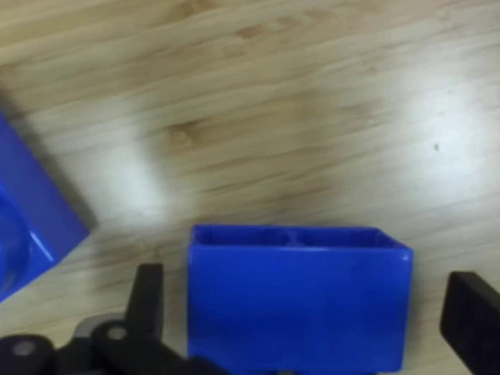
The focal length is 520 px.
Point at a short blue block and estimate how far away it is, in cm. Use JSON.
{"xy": [300, 289], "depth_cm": 14.5}
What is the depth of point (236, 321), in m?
0.148
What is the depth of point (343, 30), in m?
0.164
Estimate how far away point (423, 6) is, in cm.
16.3
